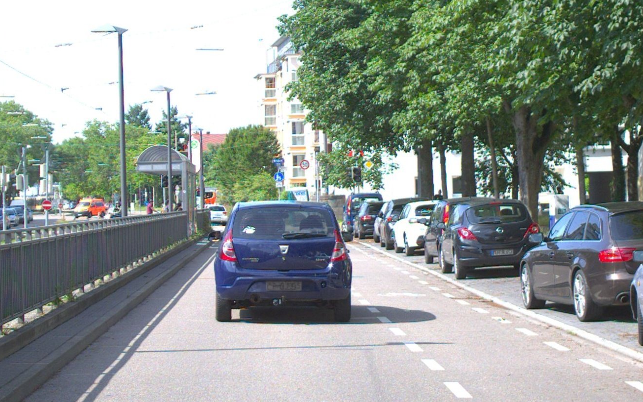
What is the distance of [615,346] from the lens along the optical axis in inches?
692

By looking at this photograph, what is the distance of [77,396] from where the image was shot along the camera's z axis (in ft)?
42.3

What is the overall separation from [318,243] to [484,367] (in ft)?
16.7

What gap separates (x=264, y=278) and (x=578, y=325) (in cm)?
386

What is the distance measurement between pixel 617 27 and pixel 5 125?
12.6m

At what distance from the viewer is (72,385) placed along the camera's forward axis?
13.7 m

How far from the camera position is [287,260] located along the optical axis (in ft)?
65.1

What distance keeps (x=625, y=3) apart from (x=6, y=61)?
11.3 metres

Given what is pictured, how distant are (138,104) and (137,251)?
152 inches

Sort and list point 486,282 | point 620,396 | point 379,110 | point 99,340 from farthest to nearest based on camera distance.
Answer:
point 379,110
point 486,282
point 99,340
point 620,396

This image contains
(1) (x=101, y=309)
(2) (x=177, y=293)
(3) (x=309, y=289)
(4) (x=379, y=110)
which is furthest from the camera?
(4) (x=379, y=110)

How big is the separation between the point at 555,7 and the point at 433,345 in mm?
10720

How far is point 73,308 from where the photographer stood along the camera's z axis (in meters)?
19.3

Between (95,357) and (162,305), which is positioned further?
(162,305)

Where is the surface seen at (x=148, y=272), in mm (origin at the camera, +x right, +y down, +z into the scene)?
(-3045, 1262, 29541)

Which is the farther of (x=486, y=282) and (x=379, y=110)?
(x=379, y=110)

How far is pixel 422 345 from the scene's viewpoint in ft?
57.6

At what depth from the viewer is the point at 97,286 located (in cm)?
2251

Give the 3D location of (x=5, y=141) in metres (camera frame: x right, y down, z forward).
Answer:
(-3.05, -0.57, 16.16)

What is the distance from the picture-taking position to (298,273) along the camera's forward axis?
19.9 meters

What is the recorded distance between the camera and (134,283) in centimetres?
2655

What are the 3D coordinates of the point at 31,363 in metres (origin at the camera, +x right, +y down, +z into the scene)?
(-2.50, 1.38, 14.40)

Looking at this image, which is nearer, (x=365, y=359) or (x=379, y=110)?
(x=365, y=359)
